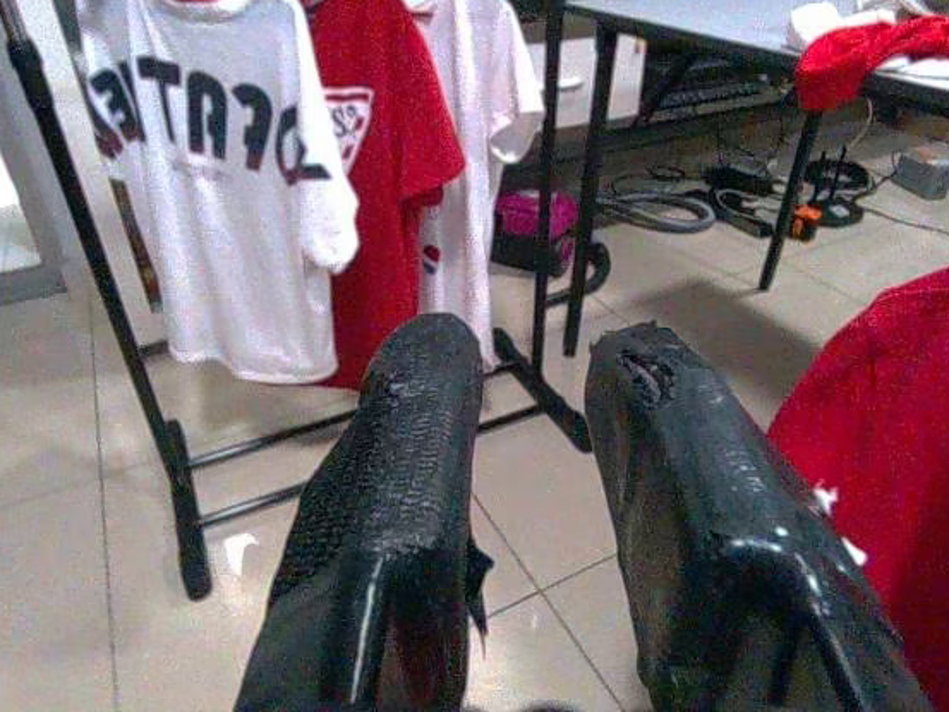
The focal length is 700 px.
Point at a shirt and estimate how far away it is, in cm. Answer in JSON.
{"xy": [201, 90], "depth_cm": 79.0}
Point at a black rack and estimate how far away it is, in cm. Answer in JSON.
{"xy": [179, 464], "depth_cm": 107.6}
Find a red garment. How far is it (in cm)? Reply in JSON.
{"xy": [834, 64], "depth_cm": 71.2}
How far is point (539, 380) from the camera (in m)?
1.317
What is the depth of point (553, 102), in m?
1.062
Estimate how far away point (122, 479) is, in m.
1.146
